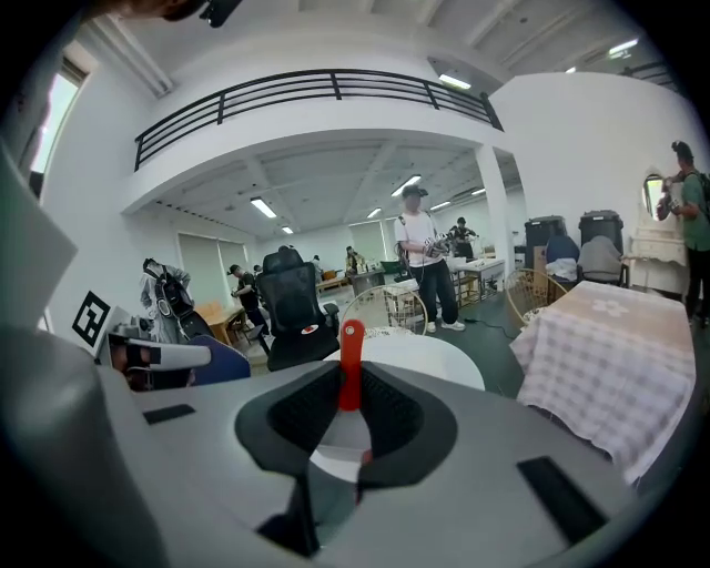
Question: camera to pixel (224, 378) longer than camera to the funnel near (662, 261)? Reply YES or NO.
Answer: I can't find the funnel in this picture.

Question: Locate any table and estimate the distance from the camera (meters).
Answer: (427, 358), 0.35 m

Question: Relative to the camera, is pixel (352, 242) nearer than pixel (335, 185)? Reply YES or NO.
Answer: NO

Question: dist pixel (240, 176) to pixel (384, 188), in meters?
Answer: Straight line: 3.47 m.

